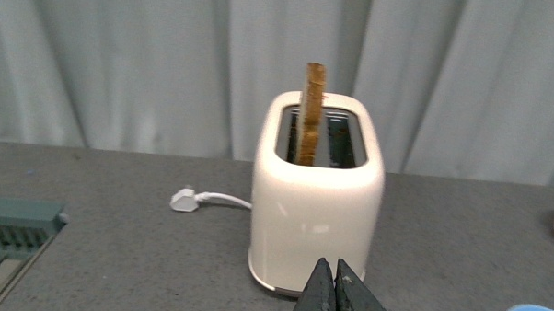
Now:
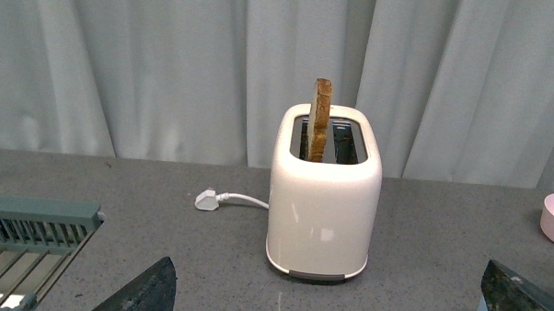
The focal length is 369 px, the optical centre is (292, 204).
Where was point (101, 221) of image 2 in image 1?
[63, 224]
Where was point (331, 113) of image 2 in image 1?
[325, 103]
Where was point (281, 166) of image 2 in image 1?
[265, 169]
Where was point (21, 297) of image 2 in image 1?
out of view
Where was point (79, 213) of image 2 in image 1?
[38, 215]
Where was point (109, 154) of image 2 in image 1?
[78, 144]
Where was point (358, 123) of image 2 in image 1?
[356, 115]
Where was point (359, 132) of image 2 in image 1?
[357, 126]
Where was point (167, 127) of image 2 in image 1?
[141, 115]
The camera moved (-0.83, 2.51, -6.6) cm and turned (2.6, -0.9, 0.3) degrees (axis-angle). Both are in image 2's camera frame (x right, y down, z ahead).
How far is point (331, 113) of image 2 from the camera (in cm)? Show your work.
In image 1: (325, 103)
Lens distortion: small
With the camera's turn undone = (325, 103) rotated by (-2.6, 0.9, -0.3) degrees = (330, 120)
Disparity in y = 120 − 113 = 7 px, too small to triangulate
Depth ≈ 52.9 cm
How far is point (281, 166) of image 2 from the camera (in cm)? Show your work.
In image 1: (265, 169)
Lens distortion: small
With the camera's turn undone = (265, 169) rotated by (-2.6, 0.9, -0.3) degrees = (271, 186)
Disparity in y = 186 − 166 = 20 px
Pixels from centre = 186 − 204 = -18 px
Depth = (focal length × move down − pixels from centre × move ahead) ÷ disparity = (369 × 2.51 − (-18) × (-6.6)) ÷ 20 = (926.19 − 118.8) ÷ 20 = 807.39 ÷ 20 = 40.4 cm
